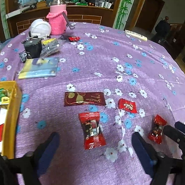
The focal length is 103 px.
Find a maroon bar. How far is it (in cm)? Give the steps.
Position in the image: (84, 99)
Edges: (64, 99), (104, 98)
Size in the image = √((104 − 64)² + (99 − 98)²) = 40 px
Real size ≈ 8.4 cm
Distance = focal length × real size ÷ size in the image = 103 × 8.4 ÷ 40 = 21.6 cm
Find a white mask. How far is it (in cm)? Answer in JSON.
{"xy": [41, 28], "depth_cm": 26.0}
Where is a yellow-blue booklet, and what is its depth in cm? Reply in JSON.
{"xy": [40, 68], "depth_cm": 22.9}
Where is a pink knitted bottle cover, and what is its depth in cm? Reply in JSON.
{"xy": [58, 20], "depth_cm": 28.3}
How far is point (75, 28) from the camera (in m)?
0.387
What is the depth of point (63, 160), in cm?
14.9
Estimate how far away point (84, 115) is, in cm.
18.7
